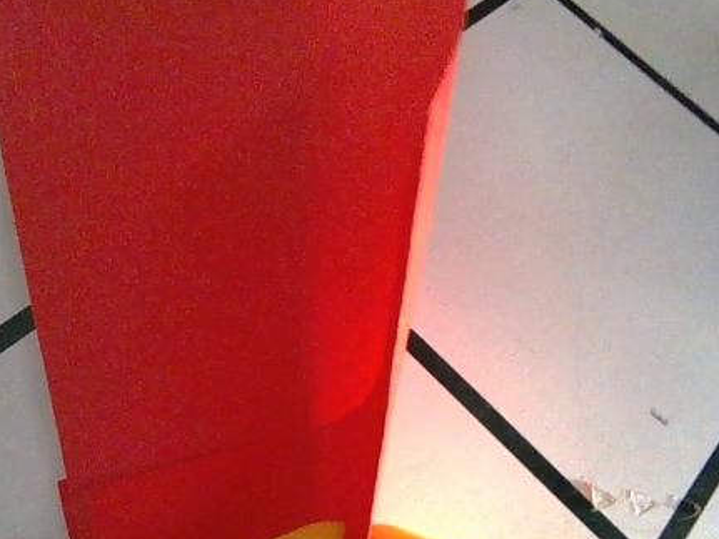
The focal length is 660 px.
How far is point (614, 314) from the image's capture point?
130 mm

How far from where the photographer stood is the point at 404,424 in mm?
110

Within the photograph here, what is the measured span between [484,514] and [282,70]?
9.2cm

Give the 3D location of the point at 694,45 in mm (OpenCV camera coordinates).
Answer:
(86, -57, 175)

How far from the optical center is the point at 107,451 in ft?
0.316

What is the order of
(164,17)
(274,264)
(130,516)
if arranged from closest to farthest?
(130,516) < (274,264) < (164,17)

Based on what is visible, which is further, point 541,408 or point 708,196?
point 708,196

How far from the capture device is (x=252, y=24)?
13.9cm

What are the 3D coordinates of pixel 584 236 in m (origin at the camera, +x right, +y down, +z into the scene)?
(0.046, -0.007, 0.138)

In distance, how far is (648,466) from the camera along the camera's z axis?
0.117 meters

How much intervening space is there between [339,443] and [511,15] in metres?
0.114

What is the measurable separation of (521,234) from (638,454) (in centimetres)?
4.7

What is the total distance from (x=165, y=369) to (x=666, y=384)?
0.303 feet

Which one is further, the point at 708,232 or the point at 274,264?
the point at 708,232

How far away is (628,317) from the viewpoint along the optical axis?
131mm

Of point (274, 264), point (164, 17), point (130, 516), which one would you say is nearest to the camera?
point (130, 516)

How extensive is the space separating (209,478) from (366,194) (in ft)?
0.193

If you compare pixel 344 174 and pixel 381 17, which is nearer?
pixel 344 174

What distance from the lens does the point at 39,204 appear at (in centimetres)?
11.1

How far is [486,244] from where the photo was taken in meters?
0.131

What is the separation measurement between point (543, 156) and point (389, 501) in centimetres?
8.2

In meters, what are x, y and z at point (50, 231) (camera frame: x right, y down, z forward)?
(-0.052, -0.006, 0.110)

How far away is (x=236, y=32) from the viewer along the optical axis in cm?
13.7
